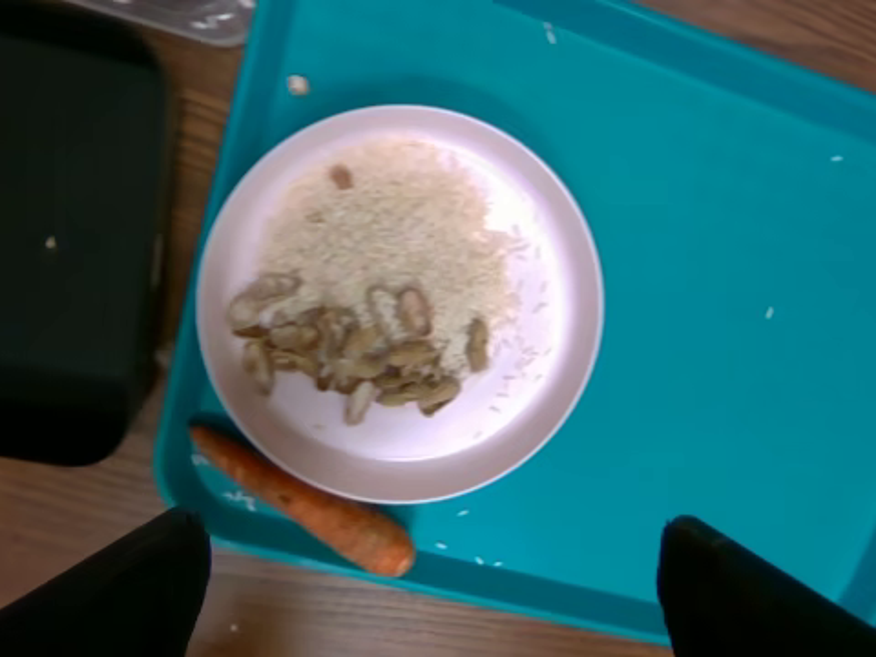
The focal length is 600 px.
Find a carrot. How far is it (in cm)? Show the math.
Position in the image: (347, 526)
Endpoints: (191, 432), (411, 564)
Apparent span = sqrt((411 - 191)^2 + (564 - 432)^2) = 257 px
True span ≈ 12.7 cm
Distance = focal length * true span / apparent span = 600 * 12.7 / 257 = 29.6 cm
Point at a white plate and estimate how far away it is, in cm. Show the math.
Position in the image: (407, 458)
Endpoints: (198, 304), (603, 304)
Apparent span = 603 - 198 = 405 px
True span ≈ 18.8 cm
Distance = focal length * true span / apparent span = 600 * 18.8 / 405 = 27.9 cm
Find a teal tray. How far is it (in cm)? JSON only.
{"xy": [802, 210], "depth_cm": 30.0}
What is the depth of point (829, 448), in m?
0.330
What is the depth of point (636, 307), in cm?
30.4
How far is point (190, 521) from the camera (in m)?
0.090
